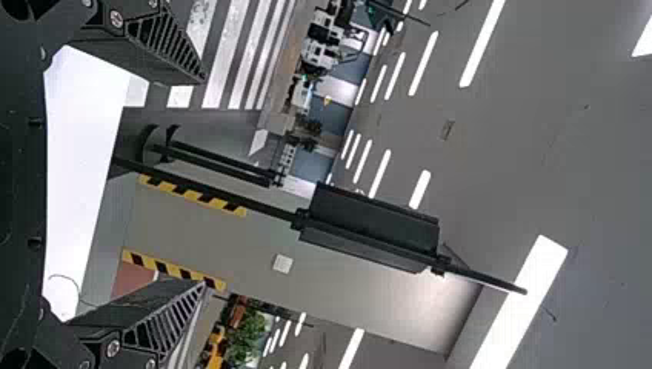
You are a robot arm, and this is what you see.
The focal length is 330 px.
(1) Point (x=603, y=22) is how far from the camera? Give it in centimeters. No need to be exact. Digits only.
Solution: 225
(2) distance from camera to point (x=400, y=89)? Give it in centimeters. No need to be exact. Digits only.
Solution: 717
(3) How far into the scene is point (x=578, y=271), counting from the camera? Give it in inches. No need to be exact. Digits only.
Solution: 71
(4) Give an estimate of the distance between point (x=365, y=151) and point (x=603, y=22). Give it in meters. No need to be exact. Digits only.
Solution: 6.17
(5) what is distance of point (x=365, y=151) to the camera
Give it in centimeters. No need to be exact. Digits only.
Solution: 834
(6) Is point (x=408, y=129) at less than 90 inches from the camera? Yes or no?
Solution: No.
